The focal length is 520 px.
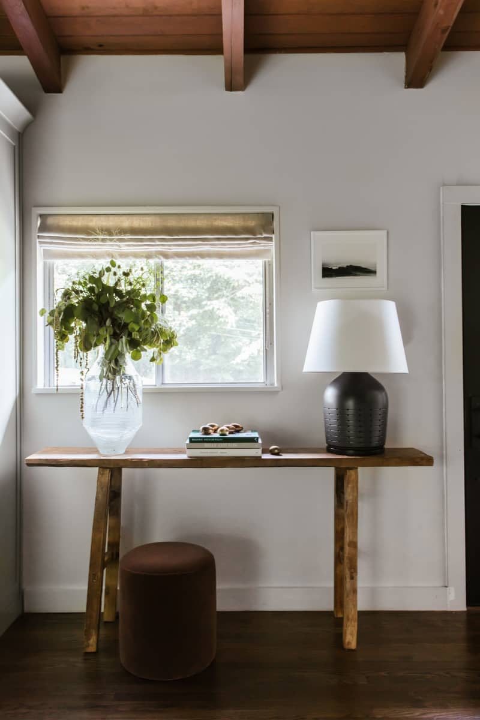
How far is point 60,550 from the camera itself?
259 centimetres

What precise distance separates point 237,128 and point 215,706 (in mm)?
2523

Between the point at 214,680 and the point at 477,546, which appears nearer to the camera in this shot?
the point at 214,680

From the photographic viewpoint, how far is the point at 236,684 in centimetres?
194

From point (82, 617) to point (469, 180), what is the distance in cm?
289

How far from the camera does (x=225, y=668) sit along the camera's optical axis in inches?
80.4

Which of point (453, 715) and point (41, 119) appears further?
point (41, 119)

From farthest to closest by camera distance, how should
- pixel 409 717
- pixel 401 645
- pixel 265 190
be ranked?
pixel 265 190 → pixel 401 645 → pixel 409 717

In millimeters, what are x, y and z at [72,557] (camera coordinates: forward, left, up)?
(2586, 838, -989)

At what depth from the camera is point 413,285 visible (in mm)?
2600

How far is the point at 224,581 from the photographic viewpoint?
2.59 m

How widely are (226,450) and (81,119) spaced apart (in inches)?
71.6

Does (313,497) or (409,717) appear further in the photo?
(313,497)

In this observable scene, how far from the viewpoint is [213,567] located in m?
2.12

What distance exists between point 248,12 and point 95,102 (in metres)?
0.86

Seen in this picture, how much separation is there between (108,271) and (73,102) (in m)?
1.03

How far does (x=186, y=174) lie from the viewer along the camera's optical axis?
103 inches

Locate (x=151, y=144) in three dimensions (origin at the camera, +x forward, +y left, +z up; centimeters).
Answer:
(261, 45, 109)

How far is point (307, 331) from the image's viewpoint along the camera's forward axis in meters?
2.61

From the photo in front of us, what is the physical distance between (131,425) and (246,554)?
0.91 meters

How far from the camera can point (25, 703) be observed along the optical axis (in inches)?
72.4

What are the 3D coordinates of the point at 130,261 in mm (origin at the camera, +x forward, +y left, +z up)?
(2615, 556, 501)

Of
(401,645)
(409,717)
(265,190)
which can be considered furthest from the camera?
(265,190)
